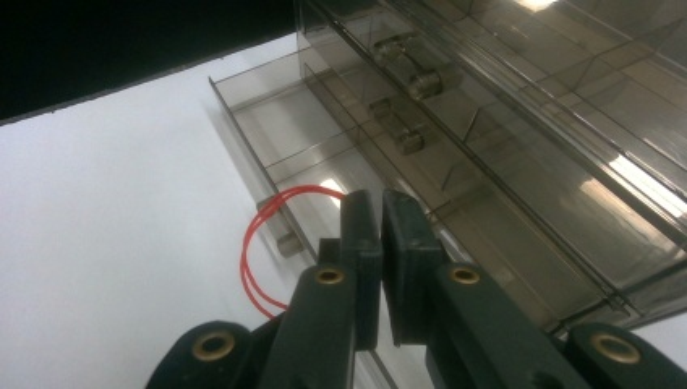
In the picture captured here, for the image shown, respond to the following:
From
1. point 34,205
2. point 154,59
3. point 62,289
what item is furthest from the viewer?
point 154,59

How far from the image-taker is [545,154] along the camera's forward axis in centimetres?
11.4

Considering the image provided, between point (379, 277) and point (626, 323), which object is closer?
point (379, 277)

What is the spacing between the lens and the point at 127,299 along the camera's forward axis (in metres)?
0.178

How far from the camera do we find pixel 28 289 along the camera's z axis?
0.180 meters

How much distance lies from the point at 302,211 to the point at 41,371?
0.465 feet

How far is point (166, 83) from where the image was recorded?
0.271m

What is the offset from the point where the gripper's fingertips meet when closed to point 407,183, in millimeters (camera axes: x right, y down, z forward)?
(28, -15, 89)

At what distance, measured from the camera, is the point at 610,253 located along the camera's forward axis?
0.351ft

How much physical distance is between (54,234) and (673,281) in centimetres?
27.2

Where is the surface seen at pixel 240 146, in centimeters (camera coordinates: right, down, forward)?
(-6.8, -3.3, 23.5)

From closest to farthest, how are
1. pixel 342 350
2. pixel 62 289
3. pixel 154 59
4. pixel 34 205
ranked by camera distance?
pixel 342 350 → pixel 62 289 → pixel 34 205 → pixel 154 59

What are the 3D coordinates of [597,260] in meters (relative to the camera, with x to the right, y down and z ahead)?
(0.082, 0.021, 0.112)

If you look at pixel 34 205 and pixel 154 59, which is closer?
pixel 34 205

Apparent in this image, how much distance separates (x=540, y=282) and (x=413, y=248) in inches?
3.66

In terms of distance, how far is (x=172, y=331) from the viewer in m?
0.169

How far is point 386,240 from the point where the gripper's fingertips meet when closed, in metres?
0.023

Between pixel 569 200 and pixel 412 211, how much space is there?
0.060m

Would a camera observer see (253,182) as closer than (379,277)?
No

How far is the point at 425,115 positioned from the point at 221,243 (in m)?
0.128

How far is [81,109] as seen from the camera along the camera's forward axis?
25.4 centimetres

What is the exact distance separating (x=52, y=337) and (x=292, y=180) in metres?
0.142

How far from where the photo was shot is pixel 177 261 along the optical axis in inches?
7.45

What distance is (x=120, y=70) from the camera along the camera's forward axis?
0.275 metres

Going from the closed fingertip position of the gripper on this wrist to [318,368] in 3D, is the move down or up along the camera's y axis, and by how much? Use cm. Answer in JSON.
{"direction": "down", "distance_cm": 1.6}

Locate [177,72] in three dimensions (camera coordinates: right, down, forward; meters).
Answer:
(-0.132, -0.099, 0.279)

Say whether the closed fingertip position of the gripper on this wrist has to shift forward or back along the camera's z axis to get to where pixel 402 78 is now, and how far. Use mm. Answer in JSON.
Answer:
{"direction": "forward", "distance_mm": 45}
